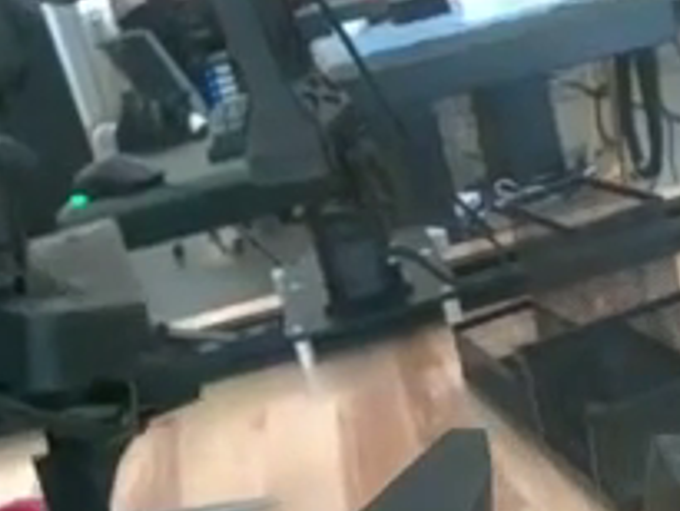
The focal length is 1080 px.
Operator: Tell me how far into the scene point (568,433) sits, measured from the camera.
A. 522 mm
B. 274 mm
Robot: A
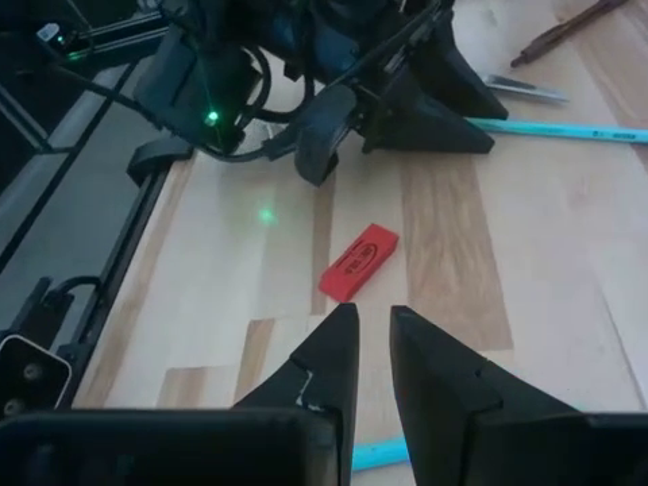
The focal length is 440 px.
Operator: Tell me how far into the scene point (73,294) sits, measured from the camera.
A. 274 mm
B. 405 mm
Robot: A
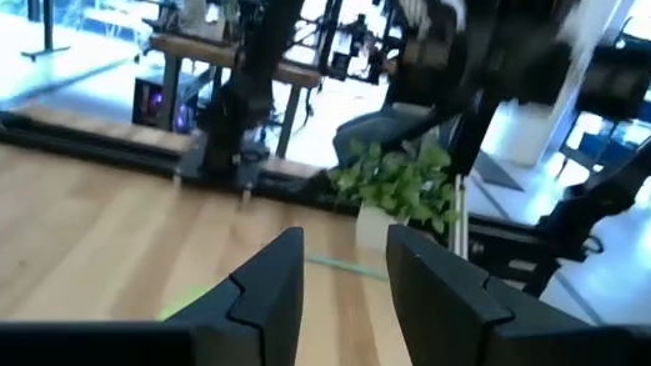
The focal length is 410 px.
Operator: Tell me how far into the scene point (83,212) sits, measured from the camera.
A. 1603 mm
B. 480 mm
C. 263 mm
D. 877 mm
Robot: B
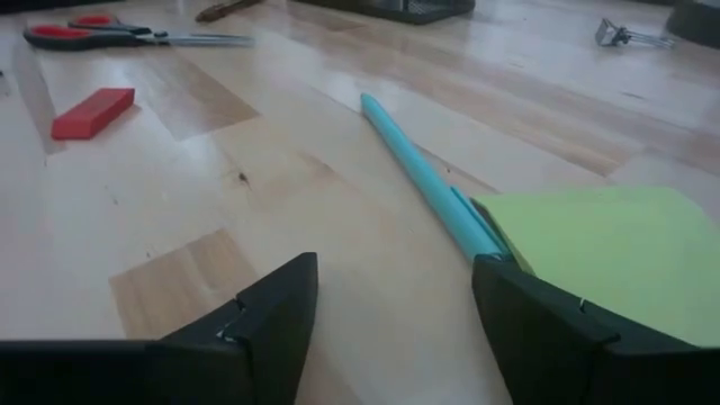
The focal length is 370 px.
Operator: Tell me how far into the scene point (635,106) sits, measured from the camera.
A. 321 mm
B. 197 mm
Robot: B
